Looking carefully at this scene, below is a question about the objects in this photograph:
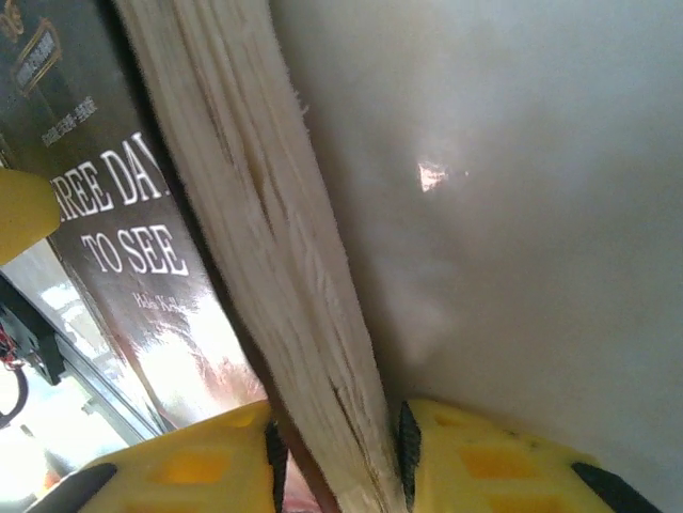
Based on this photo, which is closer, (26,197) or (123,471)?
(123,471)

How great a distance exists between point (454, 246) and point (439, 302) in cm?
1.3

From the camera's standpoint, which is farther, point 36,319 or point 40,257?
point 36,319

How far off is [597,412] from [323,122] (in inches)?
2.69

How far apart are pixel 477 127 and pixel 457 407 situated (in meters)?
0.06

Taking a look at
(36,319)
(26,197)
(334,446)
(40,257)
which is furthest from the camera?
(36,319)

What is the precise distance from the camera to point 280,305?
0.07 m

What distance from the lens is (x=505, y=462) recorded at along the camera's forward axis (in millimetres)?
69

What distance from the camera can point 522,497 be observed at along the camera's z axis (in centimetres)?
5.9

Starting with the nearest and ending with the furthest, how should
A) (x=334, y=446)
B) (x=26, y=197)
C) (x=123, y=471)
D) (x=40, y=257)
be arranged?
(x=123, y=471) < (x=334, y=446) < (x=26, y=197) < (x=40, y=257)

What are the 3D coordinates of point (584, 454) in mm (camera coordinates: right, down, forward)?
(41, 32, 70)

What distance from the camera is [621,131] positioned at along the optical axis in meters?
0.05

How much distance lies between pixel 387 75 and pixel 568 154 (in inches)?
1.12

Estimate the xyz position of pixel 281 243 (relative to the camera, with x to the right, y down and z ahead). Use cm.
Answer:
(-1.0, -0.3, 6.9)

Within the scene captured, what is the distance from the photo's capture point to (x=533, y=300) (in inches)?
2.66

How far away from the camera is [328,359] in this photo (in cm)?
7.5

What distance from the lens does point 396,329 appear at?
88mm

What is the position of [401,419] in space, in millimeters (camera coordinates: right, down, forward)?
(12, 33, 87)

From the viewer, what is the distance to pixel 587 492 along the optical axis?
0.196 feet

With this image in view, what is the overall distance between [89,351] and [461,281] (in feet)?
0.76

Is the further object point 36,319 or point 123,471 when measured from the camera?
point 36,319

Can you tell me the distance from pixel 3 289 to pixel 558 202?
32.6 cm

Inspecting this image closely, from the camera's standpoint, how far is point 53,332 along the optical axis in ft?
0.87
